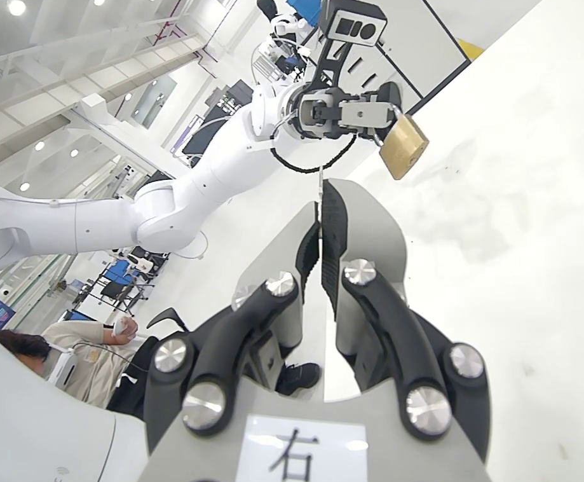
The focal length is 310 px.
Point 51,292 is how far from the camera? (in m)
Roughly 4.702 m.
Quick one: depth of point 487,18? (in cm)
I'd estimate 195.7 cm.
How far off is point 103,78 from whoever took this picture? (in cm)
I'd estimate 466.5 cm.
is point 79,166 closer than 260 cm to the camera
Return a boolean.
false
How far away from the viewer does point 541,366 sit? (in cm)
About 20.6 cm from the camera.
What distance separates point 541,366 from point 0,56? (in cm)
521.5 cm or so.
